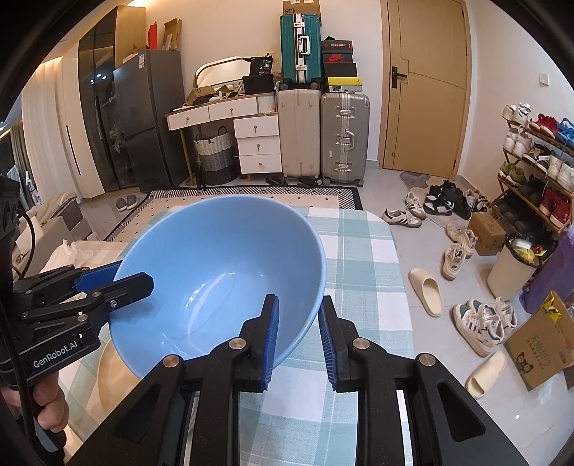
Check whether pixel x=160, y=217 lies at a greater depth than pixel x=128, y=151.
No.
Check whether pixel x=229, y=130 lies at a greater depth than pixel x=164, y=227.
Yes.
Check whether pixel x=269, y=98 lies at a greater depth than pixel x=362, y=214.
Yes.
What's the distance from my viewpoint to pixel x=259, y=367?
6.7 cm.
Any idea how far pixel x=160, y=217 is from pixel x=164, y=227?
Just about 59.1 cm.
